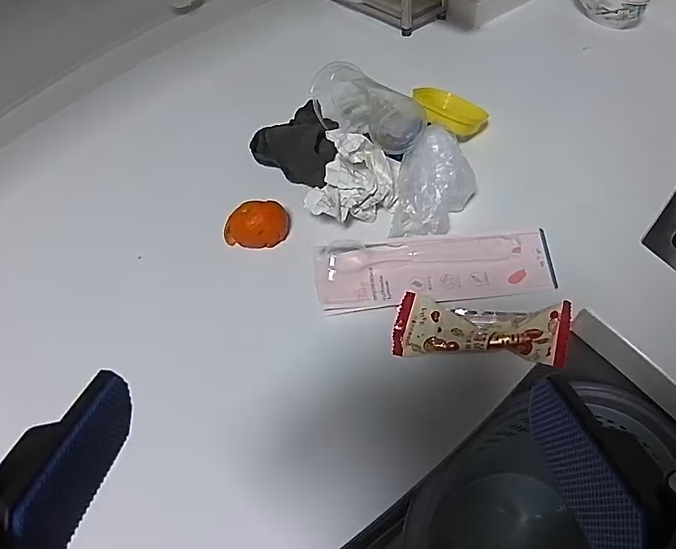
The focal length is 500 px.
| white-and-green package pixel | no white-and-green package in this image |
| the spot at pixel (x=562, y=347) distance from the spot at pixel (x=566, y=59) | 15.8 inches |
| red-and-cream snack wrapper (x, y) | (x=480, y=334) |
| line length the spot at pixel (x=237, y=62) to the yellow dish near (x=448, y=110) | 10.7 inches |
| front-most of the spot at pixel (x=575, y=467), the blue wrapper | not in this picture |
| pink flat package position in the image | (x=433, y=270) |
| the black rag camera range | 16.4 inches |
